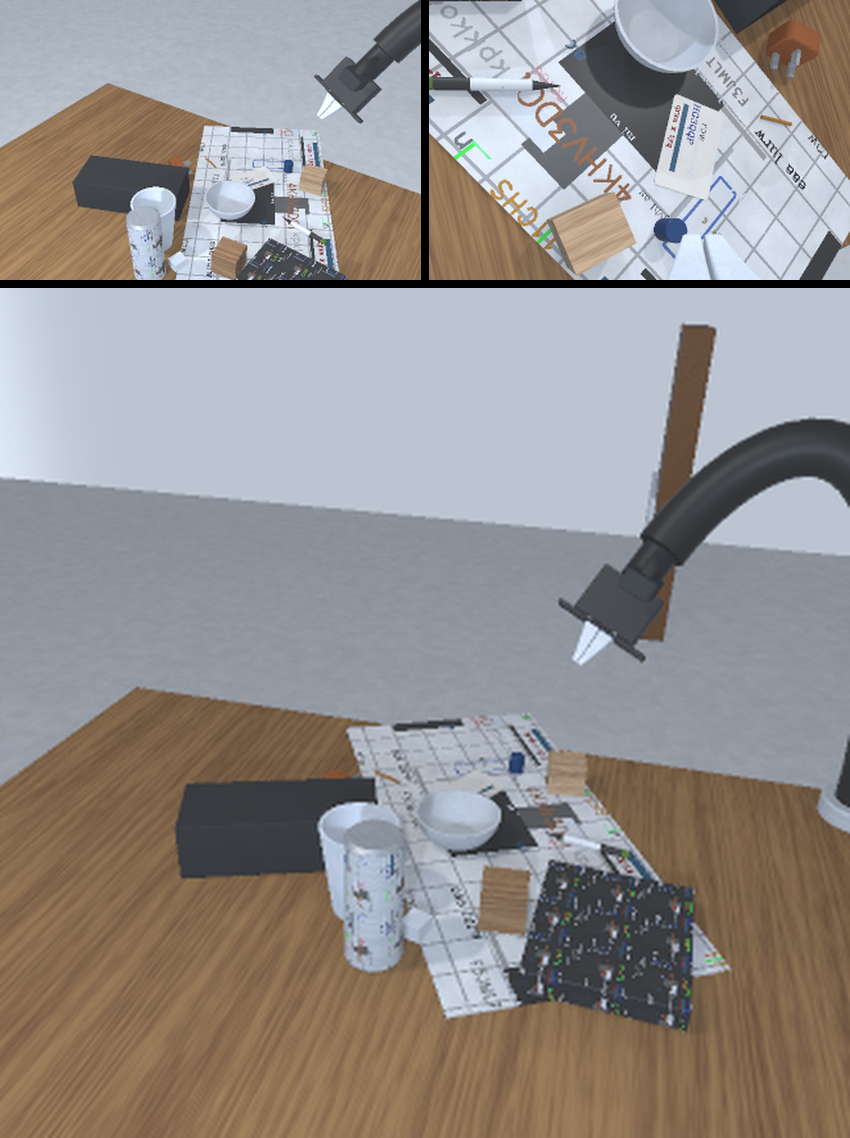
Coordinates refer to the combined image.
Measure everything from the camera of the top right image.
[request] tool tip to the bowl located at (665, 18), in tool frame
[reply] Left 0.5 cm; up 5.7 cm; forward 25.3 cm.
[request] aim check on the cylinder located at (669, 230), tolerance 5 cm
(yes/no)
[reply] No.
[request] Tell me the along-axis distance from the gripper's tips to the card located at (690, 148).
[reply] 19.6 cm.
[request] The pen located at (480, 84) — how much sideways and how much up or down to line up?
[reply] Left 13.9 cm; up 1.7 cm.
[request] Is the gripper's aim off the block located at (591, 233) by no more than 4.3 cm? (yes/no)
[reply] No.
[request] Give the sideways, vertical and forward/back distances from the fingertips to the charger located at (792, 45).
[reply] Right 12.3 cm; up 3.2 cm; forward 26.8 cm.
[request] gap between jaw tips and the driver bit located at (776, 120)?
[reply] 27.2 cm.
